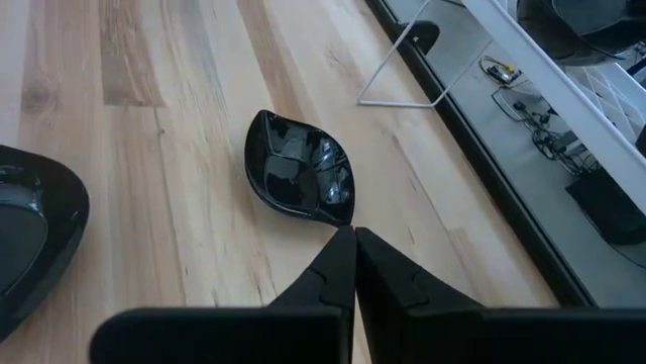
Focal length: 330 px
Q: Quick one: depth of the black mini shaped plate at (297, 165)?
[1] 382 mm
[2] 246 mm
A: 2
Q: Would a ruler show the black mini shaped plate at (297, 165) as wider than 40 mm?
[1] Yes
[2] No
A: 1
